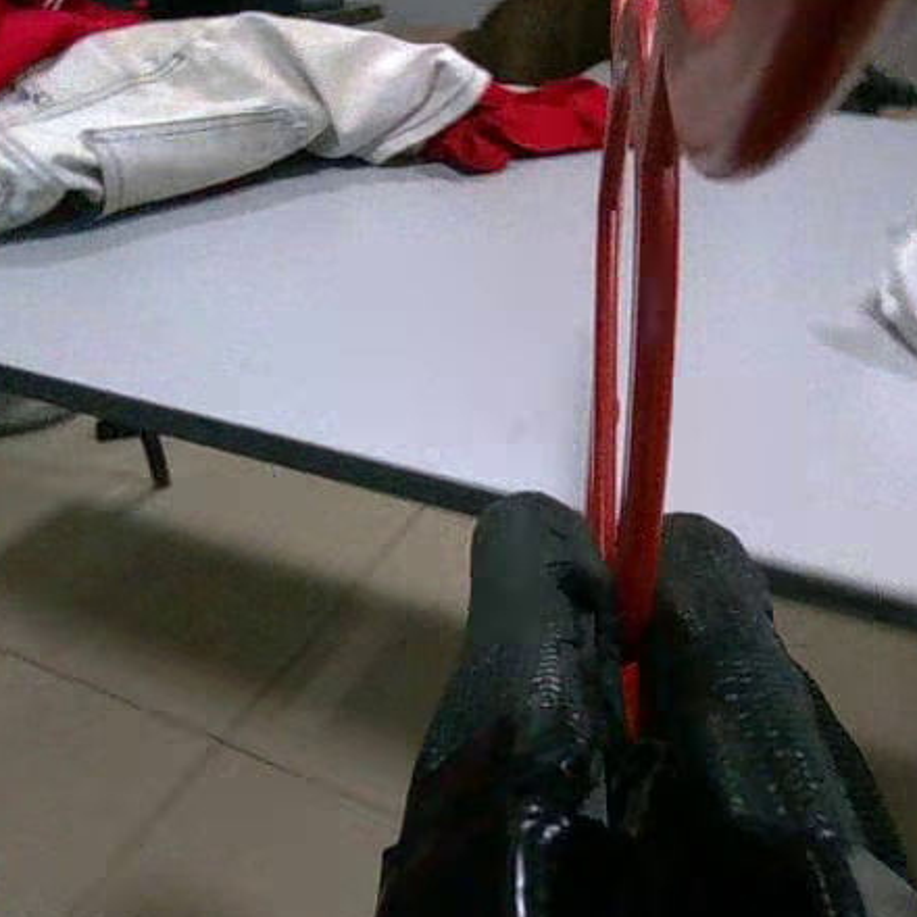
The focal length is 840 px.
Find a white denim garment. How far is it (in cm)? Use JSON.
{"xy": [153, 111], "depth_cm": 49.2}
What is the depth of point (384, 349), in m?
0.354
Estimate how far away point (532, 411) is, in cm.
31.0
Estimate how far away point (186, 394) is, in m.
0.319
